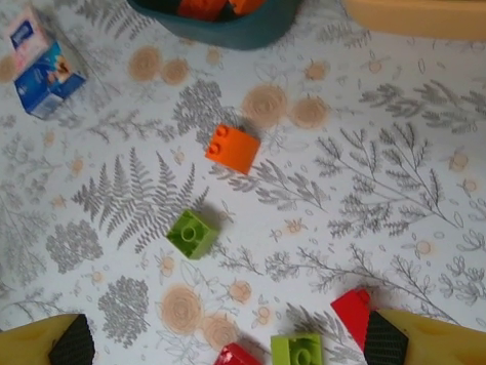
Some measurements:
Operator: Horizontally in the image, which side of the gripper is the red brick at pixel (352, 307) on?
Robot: right
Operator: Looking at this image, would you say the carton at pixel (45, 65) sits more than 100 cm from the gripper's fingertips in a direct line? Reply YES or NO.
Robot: NO
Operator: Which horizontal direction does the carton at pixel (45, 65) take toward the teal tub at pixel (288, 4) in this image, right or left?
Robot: right
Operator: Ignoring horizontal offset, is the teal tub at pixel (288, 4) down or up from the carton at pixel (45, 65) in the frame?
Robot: up
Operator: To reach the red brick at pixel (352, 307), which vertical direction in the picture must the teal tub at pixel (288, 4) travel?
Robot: down
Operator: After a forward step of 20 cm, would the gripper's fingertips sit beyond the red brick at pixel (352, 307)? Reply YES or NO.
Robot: YES
